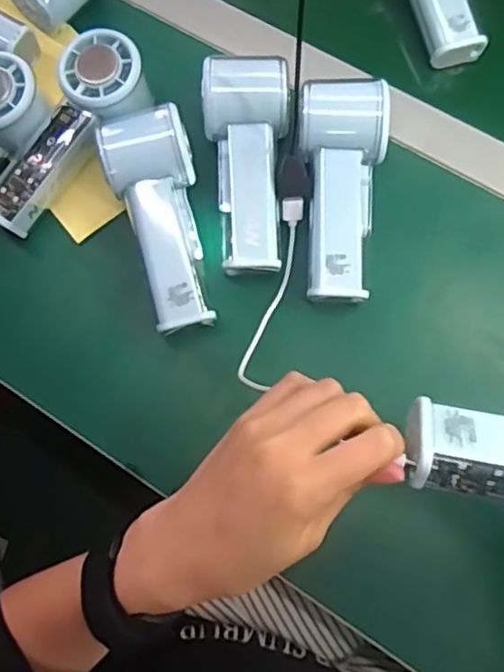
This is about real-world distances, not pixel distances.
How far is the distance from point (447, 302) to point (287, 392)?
19.7 cm

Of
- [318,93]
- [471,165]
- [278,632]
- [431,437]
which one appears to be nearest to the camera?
[431,437]

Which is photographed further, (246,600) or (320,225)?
(246,600)

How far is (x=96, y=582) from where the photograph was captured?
33.3 cm

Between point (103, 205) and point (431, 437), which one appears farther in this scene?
point (103, 205)

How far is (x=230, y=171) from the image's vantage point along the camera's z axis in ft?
1.398

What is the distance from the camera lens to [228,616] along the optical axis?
534mm

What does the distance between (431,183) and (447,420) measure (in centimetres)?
21.6

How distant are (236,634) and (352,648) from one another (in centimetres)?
12.2

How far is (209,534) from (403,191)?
27.9cm

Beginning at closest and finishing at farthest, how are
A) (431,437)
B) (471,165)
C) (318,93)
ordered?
(431,437) → (318,93) → (471,165)

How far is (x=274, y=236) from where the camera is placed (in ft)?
1.403

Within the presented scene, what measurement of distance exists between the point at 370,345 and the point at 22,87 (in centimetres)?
30.5

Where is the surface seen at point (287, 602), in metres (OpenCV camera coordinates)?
(0.029, 0.220, 0.566)

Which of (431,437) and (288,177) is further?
(288,177)

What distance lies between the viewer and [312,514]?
0.284 m

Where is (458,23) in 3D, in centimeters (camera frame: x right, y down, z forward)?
(15.4, -23.5, 45.7)

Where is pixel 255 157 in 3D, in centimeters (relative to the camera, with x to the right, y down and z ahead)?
(0.2, -12.4, 42.7)

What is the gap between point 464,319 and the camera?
0.463 m

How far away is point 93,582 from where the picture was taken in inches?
13.13

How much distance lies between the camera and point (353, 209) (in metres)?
0.418

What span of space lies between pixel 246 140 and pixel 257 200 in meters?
0.042

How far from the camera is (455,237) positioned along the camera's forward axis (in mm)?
457
